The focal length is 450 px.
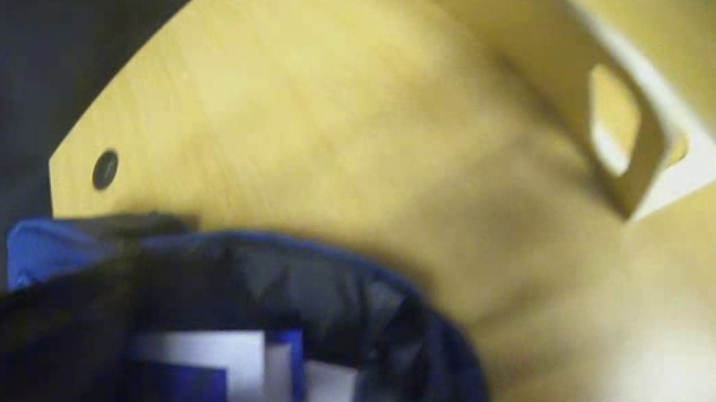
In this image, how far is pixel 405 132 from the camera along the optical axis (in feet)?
0.970

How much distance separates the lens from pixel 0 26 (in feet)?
1.084

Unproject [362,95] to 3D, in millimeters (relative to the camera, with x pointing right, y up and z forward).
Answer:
(8, 88, 319)

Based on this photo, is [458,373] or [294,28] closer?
[458,373]

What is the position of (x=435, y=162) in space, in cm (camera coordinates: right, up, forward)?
(5.0, 2.9, 28.0)

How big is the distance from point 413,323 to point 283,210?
147 millimetres

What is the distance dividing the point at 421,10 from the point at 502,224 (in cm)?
19.0

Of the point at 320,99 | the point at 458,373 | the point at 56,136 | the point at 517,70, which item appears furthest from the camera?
the point at 56,136

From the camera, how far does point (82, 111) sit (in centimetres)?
54.0

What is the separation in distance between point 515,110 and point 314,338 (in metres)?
0.203

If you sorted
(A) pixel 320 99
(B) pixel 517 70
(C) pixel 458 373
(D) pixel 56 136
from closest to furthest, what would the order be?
1. (C) pixel 458 373
2. (B) pixel 517 70
3. (A) pixel 320 99
4. (D) pixel 56 136

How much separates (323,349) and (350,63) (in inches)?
9.31

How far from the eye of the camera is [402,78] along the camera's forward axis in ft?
1.007

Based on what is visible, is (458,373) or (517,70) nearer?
(458,373)

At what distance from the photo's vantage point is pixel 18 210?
54.7 centimetres

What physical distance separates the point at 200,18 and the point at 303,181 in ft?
0.932

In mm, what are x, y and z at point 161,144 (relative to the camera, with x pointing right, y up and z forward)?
(-196, 73, 424)

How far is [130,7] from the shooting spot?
1.382 feet

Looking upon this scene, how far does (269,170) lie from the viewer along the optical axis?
34.3cm

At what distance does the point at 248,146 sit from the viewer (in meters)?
0.361

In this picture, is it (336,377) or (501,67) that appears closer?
(336,377)

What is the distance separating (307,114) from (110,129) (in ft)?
0.999

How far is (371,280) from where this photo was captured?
0.247 m
